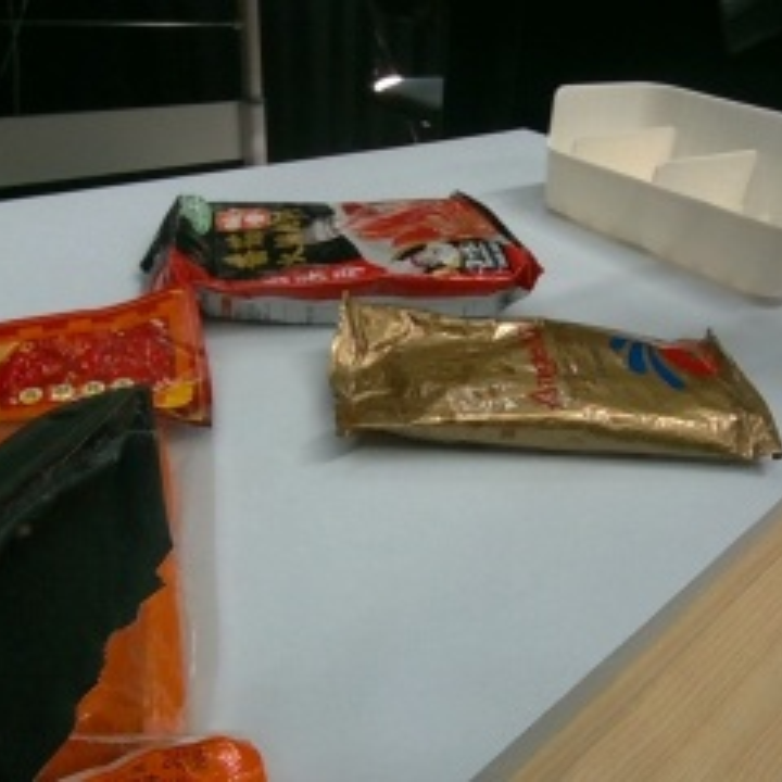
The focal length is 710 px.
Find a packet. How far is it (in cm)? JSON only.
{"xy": [542, 382], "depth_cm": 29.8}
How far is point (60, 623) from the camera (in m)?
0.066
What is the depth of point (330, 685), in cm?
19.7
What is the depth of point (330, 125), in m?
2.596
